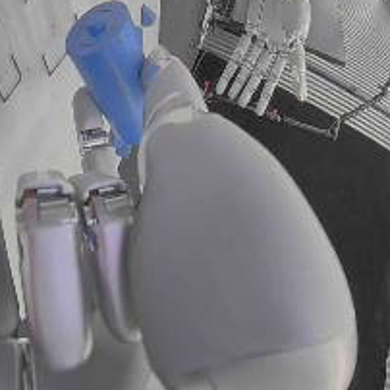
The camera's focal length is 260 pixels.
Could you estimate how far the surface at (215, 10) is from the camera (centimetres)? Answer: 85.9 centimetres
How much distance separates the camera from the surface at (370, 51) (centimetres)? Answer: 171.0 centimetres
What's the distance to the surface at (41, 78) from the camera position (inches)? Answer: 6.5 inches
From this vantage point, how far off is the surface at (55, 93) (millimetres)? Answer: 187 millimetres
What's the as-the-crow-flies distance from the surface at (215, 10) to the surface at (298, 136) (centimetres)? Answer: 62.8 centimetres
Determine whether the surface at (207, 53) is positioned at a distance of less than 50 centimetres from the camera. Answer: nope
